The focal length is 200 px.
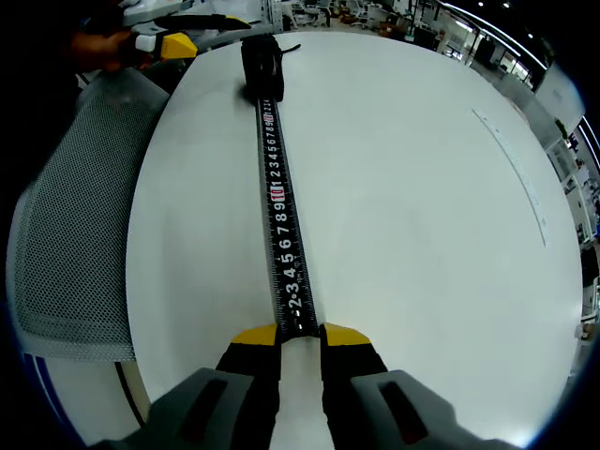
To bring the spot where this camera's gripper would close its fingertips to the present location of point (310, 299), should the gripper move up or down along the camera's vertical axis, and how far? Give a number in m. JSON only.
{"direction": "up", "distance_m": 0.020}

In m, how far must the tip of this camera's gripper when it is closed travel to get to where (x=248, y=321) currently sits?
0.04

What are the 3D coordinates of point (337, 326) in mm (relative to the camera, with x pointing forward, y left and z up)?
(101, -19, -53)

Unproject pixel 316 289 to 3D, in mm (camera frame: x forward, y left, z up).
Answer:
(135, -9, -40)

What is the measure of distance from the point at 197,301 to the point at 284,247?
0.08 m

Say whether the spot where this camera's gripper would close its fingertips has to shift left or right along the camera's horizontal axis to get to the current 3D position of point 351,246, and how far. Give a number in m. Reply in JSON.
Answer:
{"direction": "right", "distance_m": 0.032}

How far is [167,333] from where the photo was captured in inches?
4.75

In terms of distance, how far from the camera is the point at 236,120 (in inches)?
7.71

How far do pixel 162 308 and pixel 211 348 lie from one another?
5.5 cm

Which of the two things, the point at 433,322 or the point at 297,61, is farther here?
the point at 297,61

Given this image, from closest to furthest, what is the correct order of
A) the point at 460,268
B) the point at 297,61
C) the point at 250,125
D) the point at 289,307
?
the point at 289,307 < the point at 460,268 < the point at 250,125 < the point at 297,61

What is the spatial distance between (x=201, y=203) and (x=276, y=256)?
90mm

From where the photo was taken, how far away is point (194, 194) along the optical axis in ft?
0.53

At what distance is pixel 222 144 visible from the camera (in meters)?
0.18

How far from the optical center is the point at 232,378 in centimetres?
5.4

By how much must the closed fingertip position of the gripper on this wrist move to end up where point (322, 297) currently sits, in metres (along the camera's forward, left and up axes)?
(0.007, -0.009, 0.016)

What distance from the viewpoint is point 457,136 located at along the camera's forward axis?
0.639 ft

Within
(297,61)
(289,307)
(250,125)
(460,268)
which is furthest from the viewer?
(297,61)

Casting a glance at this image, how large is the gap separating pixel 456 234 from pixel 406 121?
15.0 cm

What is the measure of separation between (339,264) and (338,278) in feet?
0.03

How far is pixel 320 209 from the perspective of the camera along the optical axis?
155 mm

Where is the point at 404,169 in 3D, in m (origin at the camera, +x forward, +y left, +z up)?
(0.169, -0.099, 0.061)

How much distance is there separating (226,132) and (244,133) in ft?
0.08

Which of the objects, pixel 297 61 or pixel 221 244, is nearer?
pixel 221 244

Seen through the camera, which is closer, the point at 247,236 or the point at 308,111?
the point at 247,236

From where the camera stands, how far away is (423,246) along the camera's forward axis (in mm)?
144

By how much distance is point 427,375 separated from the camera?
0.11 meters
